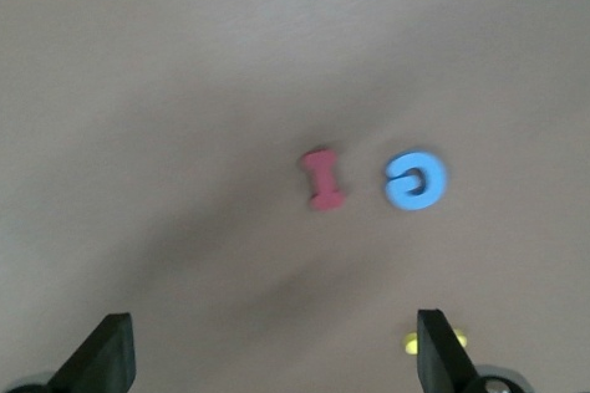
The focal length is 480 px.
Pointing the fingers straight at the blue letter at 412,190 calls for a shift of 2.7 inches right and 0.9 inches up.
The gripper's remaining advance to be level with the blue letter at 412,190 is 4.0 inches.
